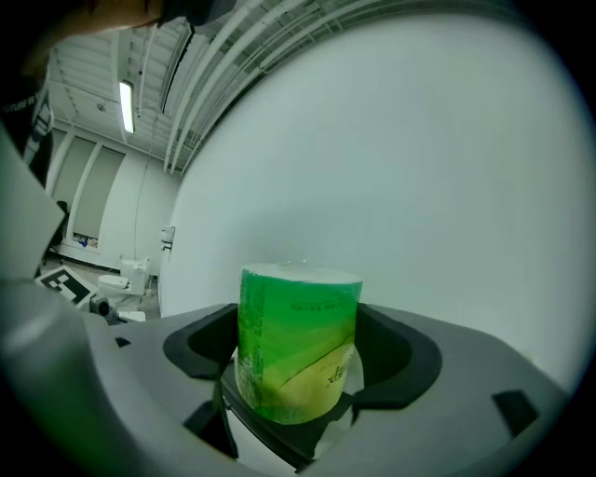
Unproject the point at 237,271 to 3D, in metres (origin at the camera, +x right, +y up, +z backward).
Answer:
(-0.126, -0.074, -0.278)

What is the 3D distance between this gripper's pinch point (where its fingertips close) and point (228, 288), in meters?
0.24

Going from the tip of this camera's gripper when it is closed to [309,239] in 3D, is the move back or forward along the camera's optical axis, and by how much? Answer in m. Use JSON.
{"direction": "forward", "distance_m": 0.079}

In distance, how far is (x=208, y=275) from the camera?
14.91 inches

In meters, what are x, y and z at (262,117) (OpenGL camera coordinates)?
(-0.128, 0.440, -0.423)

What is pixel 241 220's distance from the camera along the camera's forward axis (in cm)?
31.0

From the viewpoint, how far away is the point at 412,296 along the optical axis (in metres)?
0.10

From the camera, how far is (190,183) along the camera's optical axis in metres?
1.25

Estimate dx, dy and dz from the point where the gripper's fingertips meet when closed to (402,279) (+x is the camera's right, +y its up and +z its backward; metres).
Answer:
(0.106, 0.013, -0.004)

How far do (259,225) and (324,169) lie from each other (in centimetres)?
15.3

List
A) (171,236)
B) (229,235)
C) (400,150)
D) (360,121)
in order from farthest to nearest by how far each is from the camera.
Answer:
(171,236) → (229,235) → (360,121) → (400,150)

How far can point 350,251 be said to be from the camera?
149 mm

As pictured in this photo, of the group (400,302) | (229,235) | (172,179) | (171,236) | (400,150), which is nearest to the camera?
(400,302)

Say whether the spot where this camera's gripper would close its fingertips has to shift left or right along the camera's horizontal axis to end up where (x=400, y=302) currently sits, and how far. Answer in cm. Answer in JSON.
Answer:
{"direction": "right", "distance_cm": 10.4}

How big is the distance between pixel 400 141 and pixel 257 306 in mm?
225

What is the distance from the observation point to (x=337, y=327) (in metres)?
0.07

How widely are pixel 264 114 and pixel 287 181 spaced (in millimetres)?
412

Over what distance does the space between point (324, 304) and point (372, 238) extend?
0.336 ft

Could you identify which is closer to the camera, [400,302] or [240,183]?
[400,302]

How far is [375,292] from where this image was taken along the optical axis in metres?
0.12

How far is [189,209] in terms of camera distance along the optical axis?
844mm

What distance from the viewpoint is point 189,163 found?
2.22 metres

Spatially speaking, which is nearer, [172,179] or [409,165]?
[409,165]

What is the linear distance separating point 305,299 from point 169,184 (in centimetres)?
420.6

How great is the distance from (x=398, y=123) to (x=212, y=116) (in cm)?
207.3

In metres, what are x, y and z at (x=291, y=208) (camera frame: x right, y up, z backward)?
(-0.009, 0.045, -0.219)

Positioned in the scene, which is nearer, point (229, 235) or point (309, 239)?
point (309, 239)
